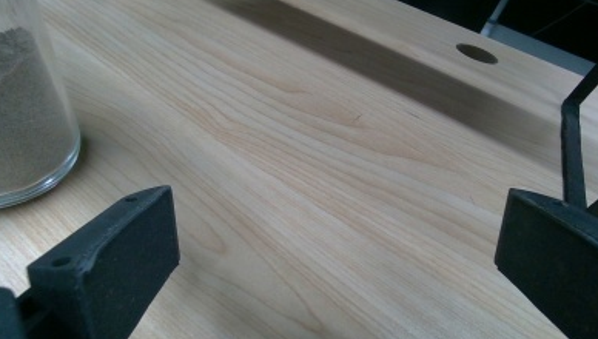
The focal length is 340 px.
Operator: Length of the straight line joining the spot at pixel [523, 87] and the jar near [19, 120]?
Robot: Around 484 millimetres.
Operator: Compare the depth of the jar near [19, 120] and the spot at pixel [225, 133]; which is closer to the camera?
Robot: Pretty sure it's the jar near [19, 120].
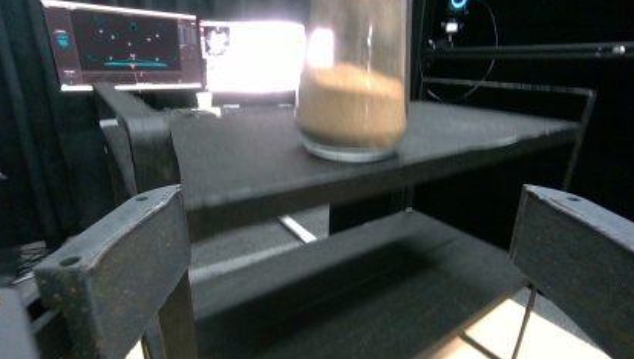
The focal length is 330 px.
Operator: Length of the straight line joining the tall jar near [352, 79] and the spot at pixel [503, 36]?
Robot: Around 1198 millimetres.
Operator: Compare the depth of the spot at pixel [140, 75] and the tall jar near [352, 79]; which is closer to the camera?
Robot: Pretty sure it's the tall jar near [352, 79].
